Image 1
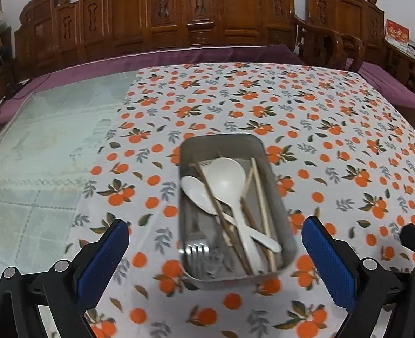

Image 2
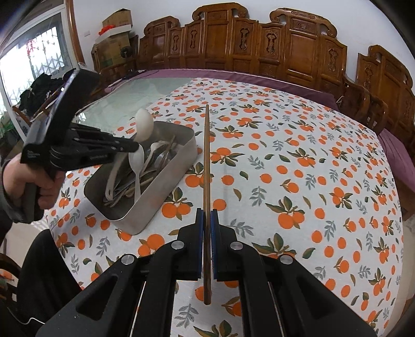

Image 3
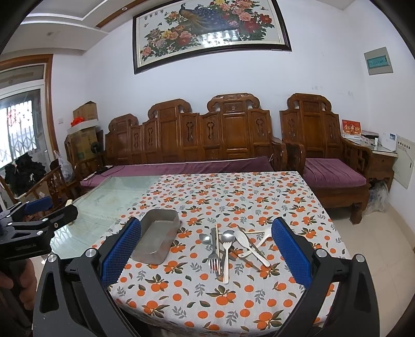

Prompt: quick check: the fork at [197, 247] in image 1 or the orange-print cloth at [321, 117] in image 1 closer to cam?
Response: That would be the fork.

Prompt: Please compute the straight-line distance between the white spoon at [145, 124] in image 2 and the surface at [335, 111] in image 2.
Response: ~65.3 centimetres

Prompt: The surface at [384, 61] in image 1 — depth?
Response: The depth is 106.4 centimetres.

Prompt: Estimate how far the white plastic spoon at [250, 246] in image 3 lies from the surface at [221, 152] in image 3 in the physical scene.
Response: That's roughly 121.7 centimetres.

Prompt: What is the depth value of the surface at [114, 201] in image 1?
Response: About 31.1 centimetres.

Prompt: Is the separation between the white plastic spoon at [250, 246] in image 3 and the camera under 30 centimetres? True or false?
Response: false

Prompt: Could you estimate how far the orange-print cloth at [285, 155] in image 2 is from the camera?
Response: It's about 29.7 centimetres away.

